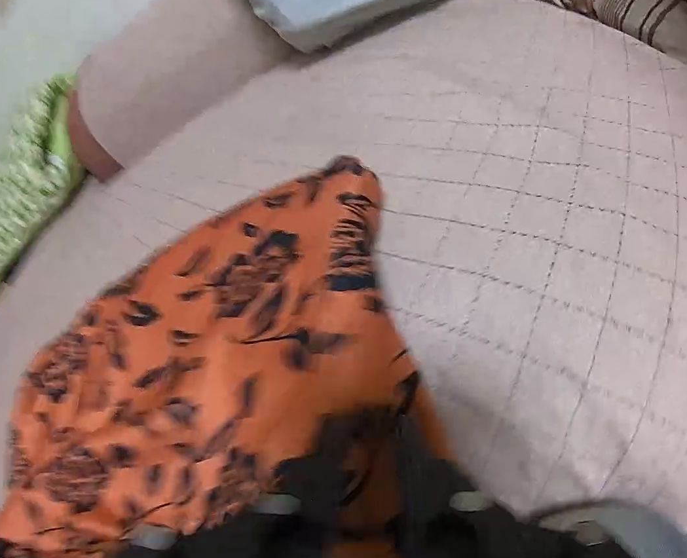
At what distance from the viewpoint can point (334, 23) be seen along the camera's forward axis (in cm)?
41.4

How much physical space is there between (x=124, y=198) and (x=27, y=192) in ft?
0.969

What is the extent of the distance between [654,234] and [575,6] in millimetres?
300

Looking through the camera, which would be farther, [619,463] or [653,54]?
[653,54]

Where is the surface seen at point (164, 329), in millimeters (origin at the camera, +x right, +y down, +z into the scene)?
(-114, 30, 236)

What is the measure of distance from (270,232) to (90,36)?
34.75 inches

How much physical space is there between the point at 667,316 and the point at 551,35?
11.30 inches

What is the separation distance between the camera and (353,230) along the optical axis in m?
0.215

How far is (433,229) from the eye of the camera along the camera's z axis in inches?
9.34

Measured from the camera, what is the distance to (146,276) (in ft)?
0.900

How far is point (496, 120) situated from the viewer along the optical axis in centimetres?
26.3

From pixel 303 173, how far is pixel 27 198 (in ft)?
2.109

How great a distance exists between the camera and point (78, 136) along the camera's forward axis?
617 millimetres

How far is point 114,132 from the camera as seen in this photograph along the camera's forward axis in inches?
23.92

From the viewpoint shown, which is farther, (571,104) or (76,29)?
(76,29)

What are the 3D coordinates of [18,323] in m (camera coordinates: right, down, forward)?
(-0.587, 0.063, 0.547)

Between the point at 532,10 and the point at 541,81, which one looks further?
the point at 532,10

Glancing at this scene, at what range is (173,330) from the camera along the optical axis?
0.233 m

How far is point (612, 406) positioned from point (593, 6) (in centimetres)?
37.7

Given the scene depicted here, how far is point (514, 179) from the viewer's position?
22.8 cm

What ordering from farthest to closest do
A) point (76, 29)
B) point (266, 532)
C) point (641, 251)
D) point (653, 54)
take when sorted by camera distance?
1. point (76, 29)
2. point (653, 54)
3. point (641, 251)
4. point (266, 532)

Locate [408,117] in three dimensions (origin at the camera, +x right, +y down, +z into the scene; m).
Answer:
(0.052, -0.133, 0.309)

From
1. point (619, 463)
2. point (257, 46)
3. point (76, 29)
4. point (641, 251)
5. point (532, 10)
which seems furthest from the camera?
point (76, 29)
